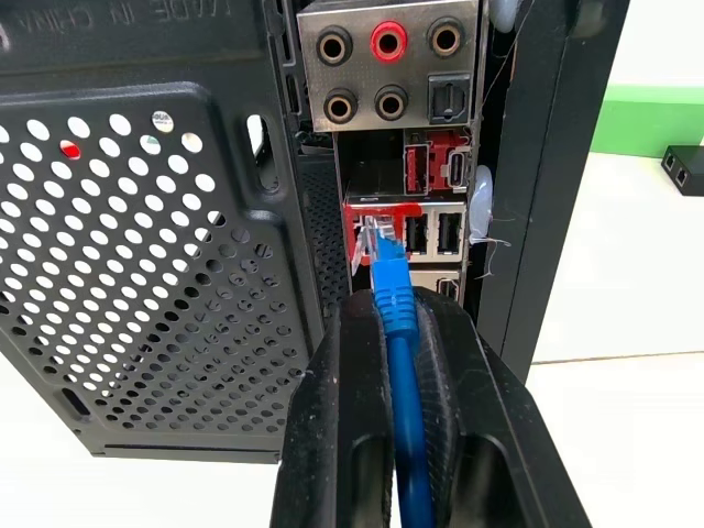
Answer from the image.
> The spot at (21, 356) and the spot at (521, 160): which of them is farther from the lens?
the spot at (21, 356)
> Is the camera closer to the spot at (385, 256) than to the spot at (564, 366)? Write 1 for yes and 0 for no.
1
> Is the spot at (328, 48) nearer to the point the photo was taken from than the spot at (415, 509)? Write 1 for yes and 0 for no.
0
> Estimate the camera's range to the port @ (359, 229). Spell it out.
one hundred twenty-three millimetres
> Give the 3D distance separating the spot at (385, 256) and the port @ (359, 229). Spell it out.
sixteen millimetres
